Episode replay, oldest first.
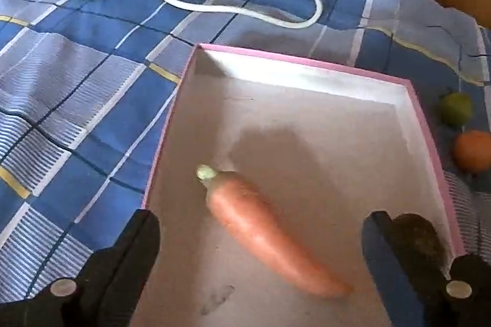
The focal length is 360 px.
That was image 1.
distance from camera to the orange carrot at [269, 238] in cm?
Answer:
Somewhere near 18.3 centimetres.
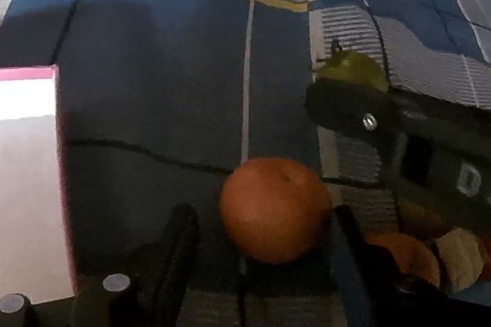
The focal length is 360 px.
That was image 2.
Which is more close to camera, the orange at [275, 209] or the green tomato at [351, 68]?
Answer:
The orange is closer to the camera.
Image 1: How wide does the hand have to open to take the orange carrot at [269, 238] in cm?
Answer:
The orange carrot at [269, 238]: about 2.1 centimetres.
